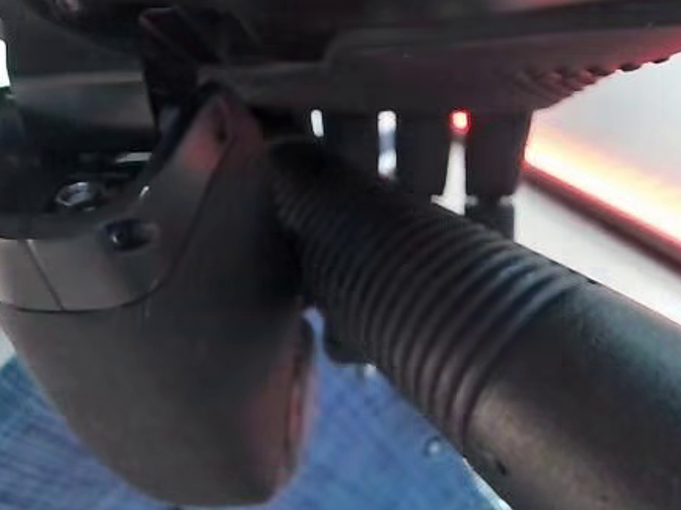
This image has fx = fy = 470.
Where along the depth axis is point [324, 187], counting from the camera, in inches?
Its depth is about 3.8 inches.
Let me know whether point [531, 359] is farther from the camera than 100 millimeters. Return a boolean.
False
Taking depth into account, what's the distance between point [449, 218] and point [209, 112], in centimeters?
My estimate is 4.5 centimeters.
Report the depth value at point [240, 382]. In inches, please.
Roughly 3.3 inches.
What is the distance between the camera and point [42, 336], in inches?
Depth: 2.6 inches.
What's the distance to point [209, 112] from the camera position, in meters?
0.065 meters or so.
